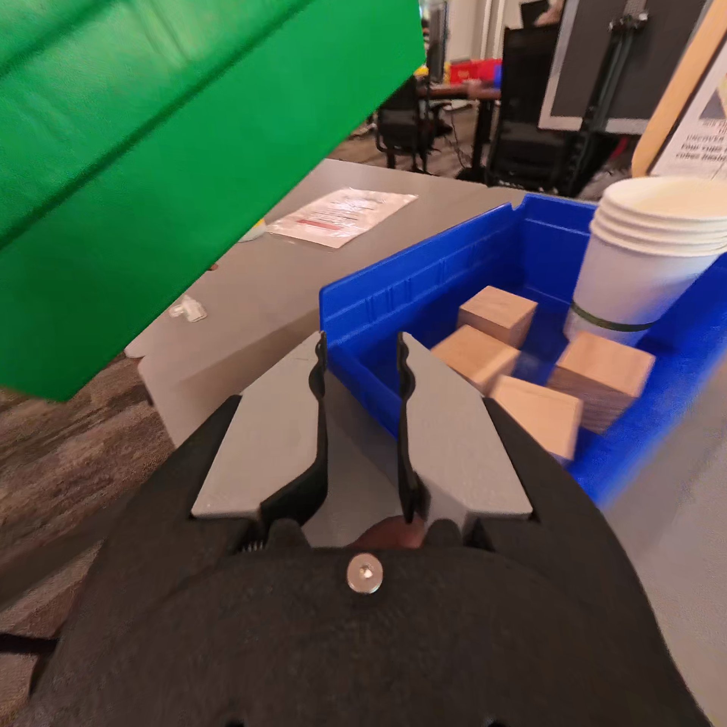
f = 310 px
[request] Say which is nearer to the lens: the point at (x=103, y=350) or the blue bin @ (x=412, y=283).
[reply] the point at (x=103, y=350)
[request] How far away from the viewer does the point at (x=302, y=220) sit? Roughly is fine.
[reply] 65 cm
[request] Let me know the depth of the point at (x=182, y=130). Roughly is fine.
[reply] 12 cm
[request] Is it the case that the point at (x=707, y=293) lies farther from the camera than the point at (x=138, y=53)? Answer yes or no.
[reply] yes
